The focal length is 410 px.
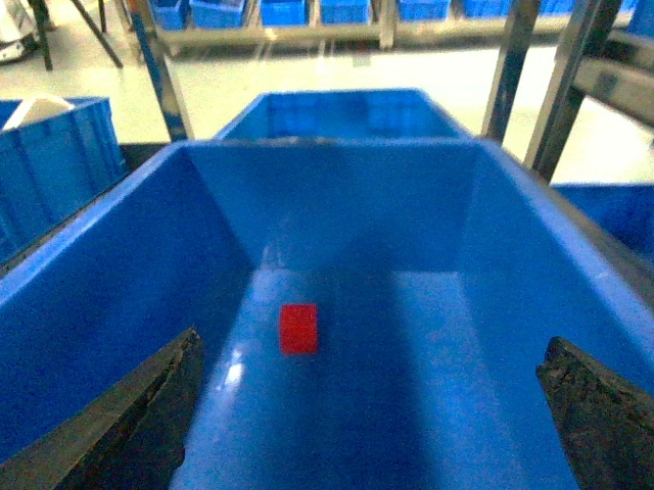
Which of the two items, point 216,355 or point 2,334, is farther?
point 216,355

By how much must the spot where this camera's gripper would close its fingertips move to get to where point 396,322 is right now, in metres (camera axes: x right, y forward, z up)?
(0.058, 0.347, -0.050)

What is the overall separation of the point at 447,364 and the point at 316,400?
13.1 centimetres

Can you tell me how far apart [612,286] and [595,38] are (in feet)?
2.14

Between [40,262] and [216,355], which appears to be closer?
[40,262]

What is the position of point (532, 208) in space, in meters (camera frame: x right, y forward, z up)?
(0.146, 0.301, 0.034)

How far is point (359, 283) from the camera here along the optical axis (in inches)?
19.80

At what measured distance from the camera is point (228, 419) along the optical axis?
0.35m

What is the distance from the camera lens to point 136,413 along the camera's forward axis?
72 millimetres

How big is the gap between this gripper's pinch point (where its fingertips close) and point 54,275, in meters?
0.25

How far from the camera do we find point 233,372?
1.295ft

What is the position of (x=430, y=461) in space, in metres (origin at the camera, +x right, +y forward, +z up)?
(0.074, 0.318, -0.161)

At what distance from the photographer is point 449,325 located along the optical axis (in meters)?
0.44

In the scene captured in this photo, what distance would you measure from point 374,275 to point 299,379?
178 millimetres

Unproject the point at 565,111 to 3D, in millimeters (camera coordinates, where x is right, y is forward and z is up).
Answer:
(425, 752, 266)

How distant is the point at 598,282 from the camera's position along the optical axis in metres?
0.22

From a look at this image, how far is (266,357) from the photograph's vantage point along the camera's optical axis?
40.9 centimetres

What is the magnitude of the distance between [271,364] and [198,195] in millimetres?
212

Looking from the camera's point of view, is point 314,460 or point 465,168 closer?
point 314,460

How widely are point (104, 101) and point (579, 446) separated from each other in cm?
95.6

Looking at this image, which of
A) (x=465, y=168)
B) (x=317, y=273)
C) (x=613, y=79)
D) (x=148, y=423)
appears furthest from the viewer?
(x=613, y=79)

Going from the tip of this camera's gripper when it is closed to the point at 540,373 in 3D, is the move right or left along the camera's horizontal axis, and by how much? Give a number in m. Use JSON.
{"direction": "right", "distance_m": 0.042}

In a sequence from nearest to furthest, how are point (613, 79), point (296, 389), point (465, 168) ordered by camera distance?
1. point (296, 389)
2. point (465, 168)
3. point (613, 79)

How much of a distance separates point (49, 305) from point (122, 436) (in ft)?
0.77

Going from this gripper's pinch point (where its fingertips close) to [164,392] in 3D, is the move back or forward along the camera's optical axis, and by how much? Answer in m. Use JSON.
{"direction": "back", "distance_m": 0.022}

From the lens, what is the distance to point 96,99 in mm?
808

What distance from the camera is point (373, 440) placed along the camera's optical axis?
335mm
